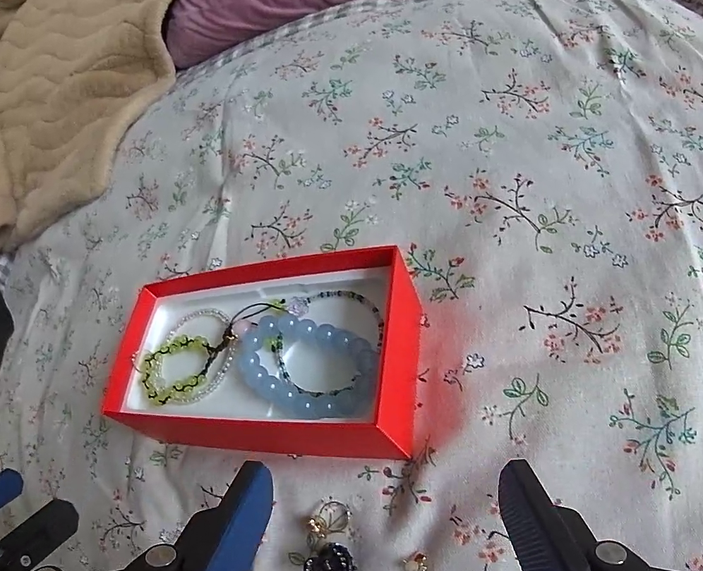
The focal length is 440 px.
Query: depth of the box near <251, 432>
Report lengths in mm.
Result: It's 199 mm away.
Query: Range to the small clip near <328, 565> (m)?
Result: The camera is 0.17 m from the small clip near <328, 565>.
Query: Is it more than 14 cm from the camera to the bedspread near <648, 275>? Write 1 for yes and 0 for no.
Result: 1
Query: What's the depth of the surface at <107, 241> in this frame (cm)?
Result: 45 cm from the camera.
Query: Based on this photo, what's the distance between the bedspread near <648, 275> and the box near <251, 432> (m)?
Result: My estimate is 0.23 m.
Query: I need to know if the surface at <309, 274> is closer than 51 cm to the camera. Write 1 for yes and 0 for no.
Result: 1
